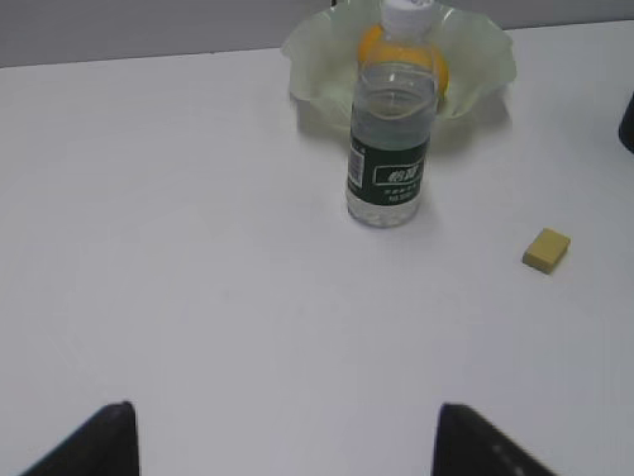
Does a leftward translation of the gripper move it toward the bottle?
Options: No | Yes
No
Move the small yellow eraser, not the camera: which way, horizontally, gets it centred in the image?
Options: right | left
left
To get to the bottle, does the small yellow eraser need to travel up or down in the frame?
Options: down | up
up
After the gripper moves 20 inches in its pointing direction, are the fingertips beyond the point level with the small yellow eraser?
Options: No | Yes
Yes
